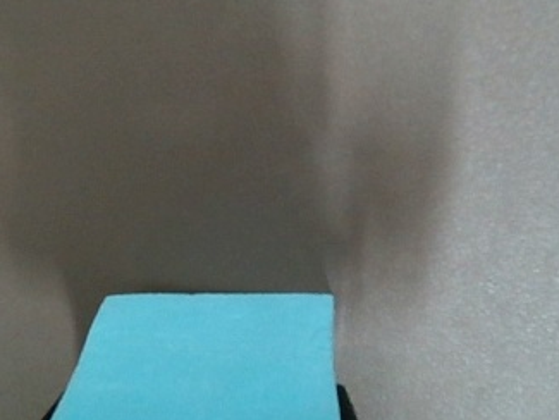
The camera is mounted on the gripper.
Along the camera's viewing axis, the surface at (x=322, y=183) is 6.3in out.
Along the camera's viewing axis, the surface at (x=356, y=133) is 6.1in out.
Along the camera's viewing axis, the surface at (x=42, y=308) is 7.1in out.
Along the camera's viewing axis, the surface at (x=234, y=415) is 4.9in out.
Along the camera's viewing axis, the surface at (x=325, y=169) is 6.2in out.
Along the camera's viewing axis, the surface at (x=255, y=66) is 6.0in out.
